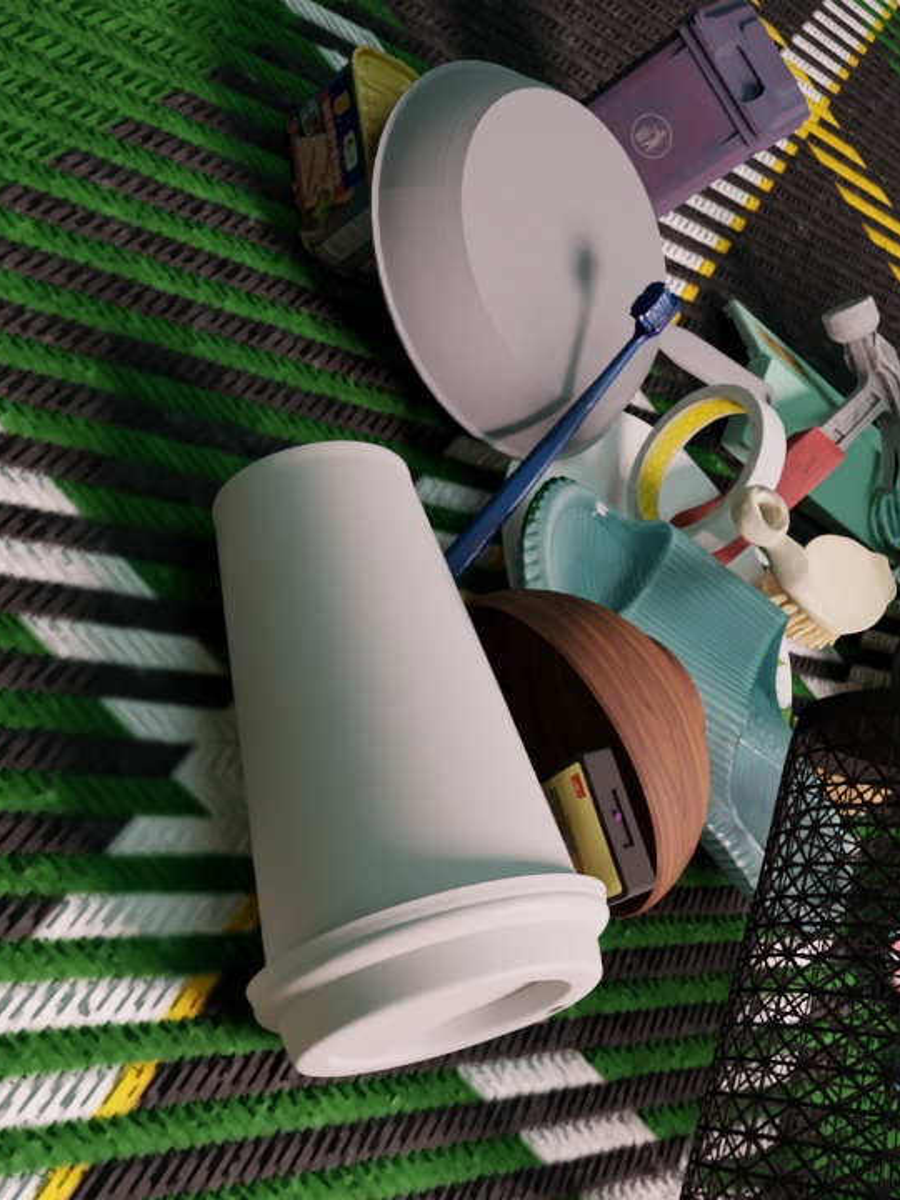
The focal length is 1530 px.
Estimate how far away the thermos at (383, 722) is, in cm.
58.3
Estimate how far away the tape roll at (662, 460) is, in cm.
79.4
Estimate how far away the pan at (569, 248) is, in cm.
82.5
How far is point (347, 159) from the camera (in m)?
0.728
